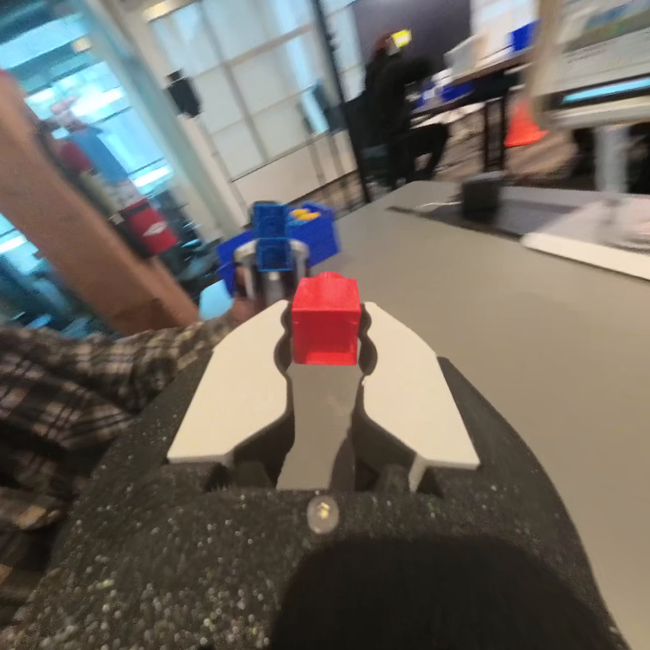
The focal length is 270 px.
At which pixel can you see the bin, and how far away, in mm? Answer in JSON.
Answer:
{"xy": [316, 232], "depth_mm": 615}

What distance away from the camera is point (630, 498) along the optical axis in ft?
0.594

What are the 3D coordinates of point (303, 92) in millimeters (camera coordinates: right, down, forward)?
(-350, -3729, 4369)

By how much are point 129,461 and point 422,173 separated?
115.46 inches

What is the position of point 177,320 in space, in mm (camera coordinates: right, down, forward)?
(-467, -13, 862)

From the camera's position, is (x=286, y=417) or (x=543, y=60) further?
(x=543, y=60)

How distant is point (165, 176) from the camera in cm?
406.7

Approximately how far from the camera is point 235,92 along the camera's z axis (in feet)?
13.490

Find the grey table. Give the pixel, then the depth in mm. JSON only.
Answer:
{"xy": [492, 316], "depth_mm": 341}

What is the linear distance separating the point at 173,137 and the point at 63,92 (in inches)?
47.40

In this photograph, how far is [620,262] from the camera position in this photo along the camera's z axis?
32.6 cm

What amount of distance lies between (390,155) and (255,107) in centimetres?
331.1

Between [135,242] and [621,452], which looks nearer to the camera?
[621,452]

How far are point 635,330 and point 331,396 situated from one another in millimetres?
313

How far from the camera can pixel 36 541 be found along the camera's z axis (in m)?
0.254

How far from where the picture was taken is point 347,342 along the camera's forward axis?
0.121m

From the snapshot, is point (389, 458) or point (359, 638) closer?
point (359, 638)

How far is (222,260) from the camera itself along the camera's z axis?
2.472ft

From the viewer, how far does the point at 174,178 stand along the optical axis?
4089 mm

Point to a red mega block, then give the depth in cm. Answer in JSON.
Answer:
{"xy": [325, 327], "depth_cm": 11.6}
